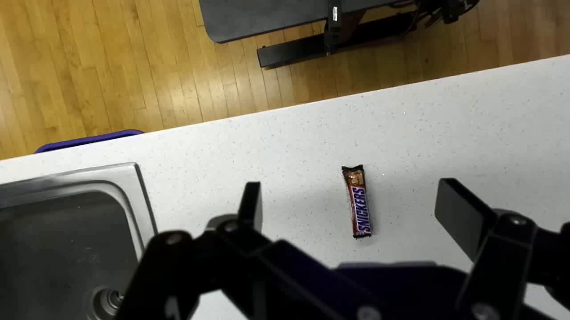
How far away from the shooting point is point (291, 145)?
52.2 cm

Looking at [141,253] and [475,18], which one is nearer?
[141,253]

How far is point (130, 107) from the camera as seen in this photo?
55.38 inches

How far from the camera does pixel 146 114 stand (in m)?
1.407

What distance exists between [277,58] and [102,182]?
0.881 meters

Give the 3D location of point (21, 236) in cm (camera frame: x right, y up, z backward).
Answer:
(-57.2, -17.3, -69.8)

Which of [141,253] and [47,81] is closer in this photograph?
[141,253]

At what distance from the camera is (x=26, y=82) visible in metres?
1.420

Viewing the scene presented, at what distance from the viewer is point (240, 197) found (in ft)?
1.771

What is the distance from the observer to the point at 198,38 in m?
1.344

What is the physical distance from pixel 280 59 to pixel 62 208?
2.891ft

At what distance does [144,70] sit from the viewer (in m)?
1.379

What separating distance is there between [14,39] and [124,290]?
1.323 meters

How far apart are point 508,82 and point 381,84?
85.8 cm

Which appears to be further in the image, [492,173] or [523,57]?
[523,57]

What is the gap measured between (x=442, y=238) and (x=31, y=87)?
5.556 feet

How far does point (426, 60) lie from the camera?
1.298 metres

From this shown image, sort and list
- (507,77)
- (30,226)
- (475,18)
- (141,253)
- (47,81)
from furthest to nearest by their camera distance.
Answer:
(47,81) → (475,18) → (30,226) → (141,253) → (507,77)

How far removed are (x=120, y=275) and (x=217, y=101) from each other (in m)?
0.830

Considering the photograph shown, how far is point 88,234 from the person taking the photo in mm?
701

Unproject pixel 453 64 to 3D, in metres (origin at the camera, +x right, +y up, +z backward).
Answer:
(0.657, 0.368, -1.294)

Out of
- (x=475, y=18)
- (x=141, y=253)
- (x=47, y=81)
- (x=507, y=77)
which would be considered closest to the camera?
(x=507, y=77)

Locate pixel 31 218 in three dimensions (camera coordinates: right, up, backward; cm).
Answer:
(-54.7, -13.2, -69.4)
